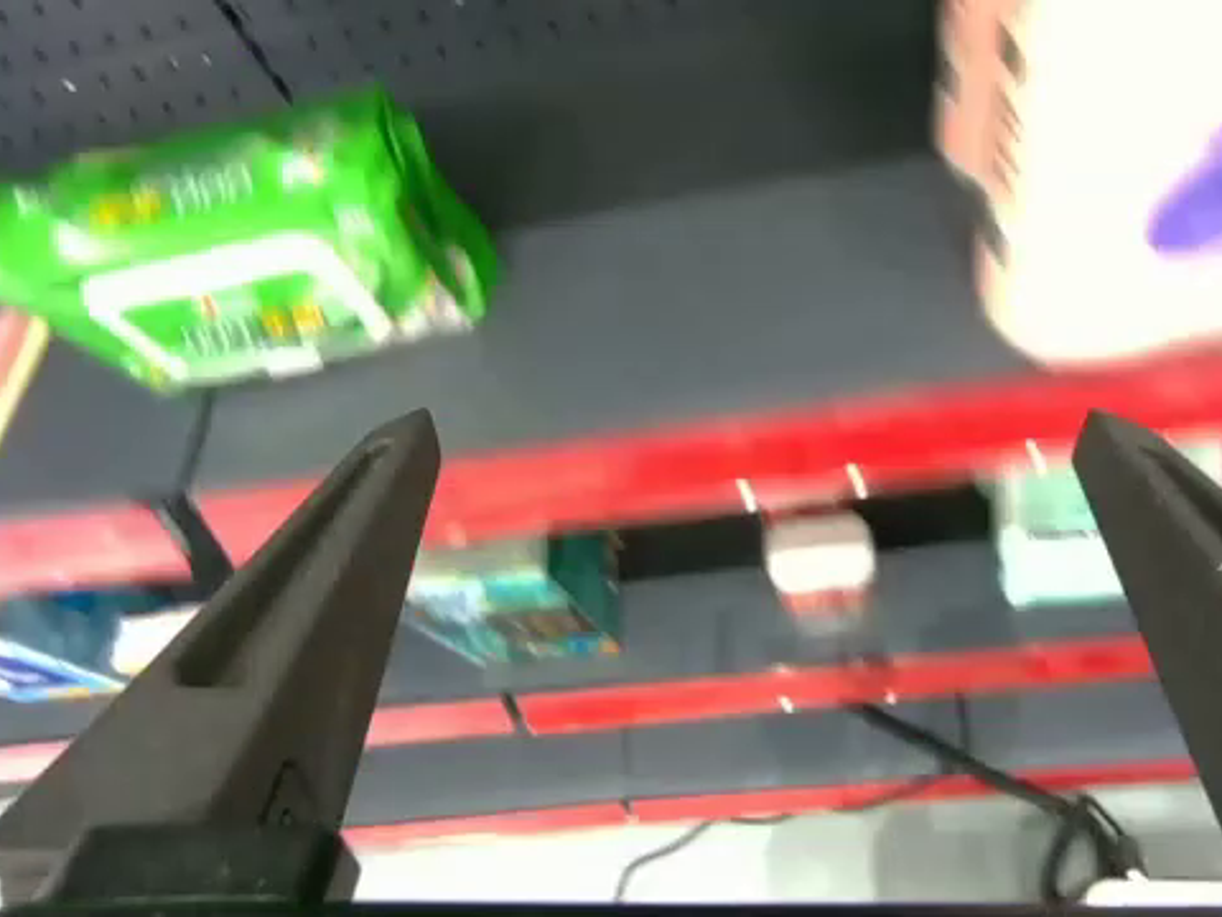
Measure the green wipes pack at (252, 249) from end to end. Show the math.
Actual size ≈ 20.1 cm
Endpoints: (7, 305), (459, 203)
Size in the image = √((459 - 7)² + (305 - 203)²) = 463 px
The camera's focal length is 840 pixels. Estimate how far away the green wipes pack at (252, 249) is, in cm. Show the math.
Distance from the camera = focal length · actual size / size in the image = 840 · 20.1 / 463 = 36.5 cm
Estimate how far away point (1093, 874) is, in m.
1.01
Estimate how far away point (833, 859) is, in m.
1.08
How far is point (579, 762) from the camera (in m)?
1.02
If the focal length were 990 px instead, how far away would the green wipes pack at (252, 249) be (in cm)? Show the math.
Distance from the camera = focal length · actual size / size in the image = 990 · 20.1 / 463 = 43.0 cm
